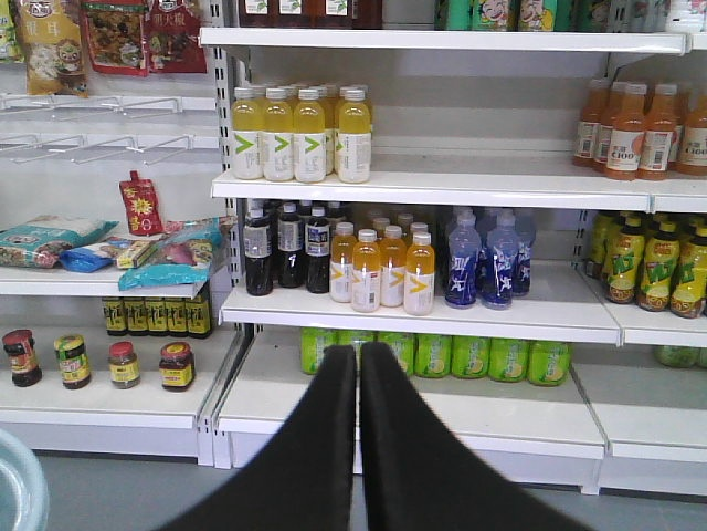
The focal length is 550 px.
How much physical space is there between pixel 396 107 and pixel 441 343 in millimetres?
610

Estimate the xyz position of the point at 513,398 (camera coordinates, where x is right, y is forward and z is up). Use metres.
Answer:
(0.411, 1.381, -0.379)

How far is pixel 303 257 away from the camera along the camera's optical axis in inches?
52.79

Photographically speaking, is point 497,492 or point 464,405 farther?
point 464,405

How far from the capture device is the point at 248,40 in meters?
1.027

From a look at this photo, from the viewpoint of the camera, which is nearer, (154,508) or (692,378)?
(154,508)

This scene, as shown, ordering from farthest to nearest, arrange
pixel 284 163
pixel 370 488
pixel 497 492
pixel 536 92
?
pixel 536 92 → pixel 284 163 → pixel 370 488 → pixel 497 492

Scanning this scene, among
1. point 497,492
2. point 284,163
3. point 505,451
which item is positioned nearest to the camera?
point 497,492

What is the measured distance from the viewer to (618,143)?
1.178 m

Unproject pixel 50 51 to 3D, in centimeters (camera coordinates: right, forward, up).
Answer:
(-73.9, 137.0, 48.6)

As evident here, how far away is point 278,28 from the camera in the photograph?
1.020m

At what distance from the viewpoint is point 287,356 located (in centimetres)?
154.5

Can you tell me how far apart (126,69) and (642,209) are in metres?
1.242

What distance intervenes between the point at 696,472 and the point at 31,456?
1.384 meters

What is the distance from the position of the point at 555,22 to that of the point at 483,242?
482 millimetres

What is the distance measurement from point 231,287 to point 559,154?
3.159 feet

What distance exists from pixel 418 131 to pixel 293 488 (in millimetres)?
1395

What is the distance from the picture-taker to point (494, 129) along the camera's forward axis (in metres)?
1.394

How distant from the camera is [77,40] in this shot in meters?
1.363

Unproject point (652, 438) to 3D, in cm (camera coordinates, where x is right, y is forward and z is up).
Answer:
(68.9, 125.4, -43.4)

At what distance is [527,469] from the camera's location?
1269 mm

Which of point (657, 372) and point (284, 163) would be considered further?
point (657, 372)

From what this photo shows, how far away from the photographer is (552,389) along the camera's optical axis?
1411mm
